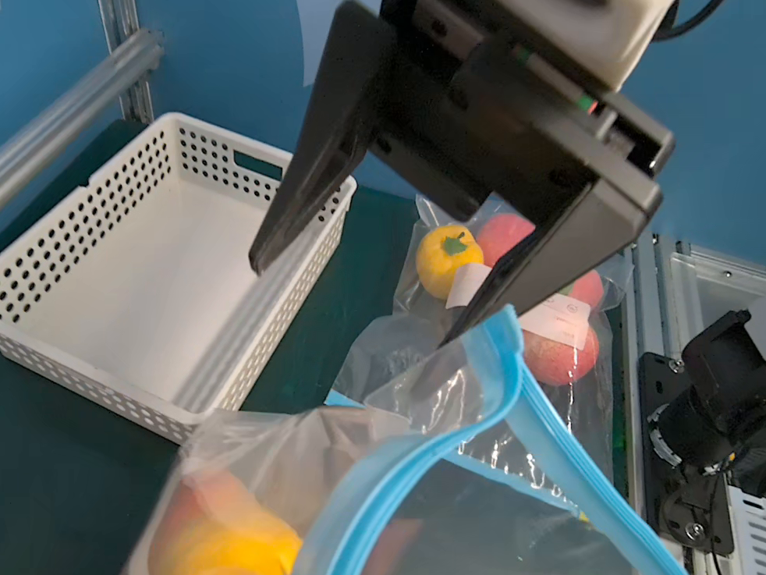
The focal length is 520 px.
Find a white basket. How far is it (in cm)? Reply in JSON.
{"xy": [65, 232], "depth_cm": 50.7}
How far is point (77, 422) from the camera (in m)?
0.47
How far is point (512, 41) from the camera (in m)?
0.15
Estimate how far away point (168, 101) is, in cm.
77.0
